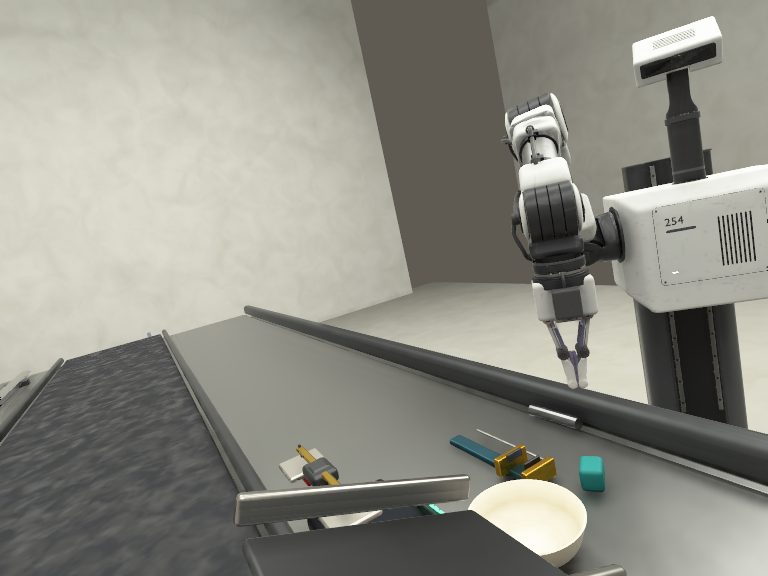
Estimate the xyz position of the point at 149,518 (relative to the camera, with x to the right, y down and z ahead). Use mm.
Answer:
(-359, 353, 710)

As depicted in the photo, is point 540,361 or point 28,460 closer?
point 28,460

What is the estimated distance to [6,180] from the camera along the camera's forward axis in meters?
5.130

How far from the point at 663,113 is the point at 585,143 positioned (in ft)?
4.192

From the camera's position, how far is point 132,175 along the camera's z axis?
18.737 feet

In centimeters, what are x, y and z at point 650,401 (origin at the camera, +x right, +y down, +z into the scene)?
(74.4, 31.7, 129.6)

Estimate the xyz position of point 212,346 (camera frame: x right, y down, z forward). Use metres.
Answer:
(-0.829, 0.283, 2.244)

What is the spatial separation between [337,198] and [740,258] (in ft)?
20.838

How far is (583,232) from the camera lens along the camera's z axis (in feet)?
3.301

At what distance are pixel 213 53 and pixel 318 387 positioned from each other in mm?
6244

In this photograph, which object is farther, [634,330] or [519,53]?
[519,53]

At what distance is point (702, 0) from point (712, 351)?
6.606 m

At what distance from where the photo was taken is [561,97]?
7.718 metres

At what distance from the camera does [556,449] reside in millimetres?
740

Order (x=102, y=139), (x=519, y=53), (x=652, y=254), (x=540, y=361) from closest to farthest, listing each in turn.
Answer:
(x=652, y=254) → (x=540, y=361) → (x=102, y=139) → (x=519, y=53)

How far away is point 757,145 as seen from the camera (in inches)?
220.83

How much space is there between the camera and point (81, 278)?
17.989 ft

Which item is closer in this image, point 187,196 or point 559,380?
point 559,380

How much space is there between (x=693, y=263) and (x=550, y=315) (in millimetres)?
611

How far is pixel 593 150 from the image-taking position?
7.468 m

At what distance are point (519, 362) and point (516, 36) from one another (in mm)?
6946

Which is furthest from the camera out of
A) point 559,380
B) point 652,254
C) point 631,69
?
point 631,69

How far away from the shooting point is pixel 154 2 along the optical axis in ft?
18.974
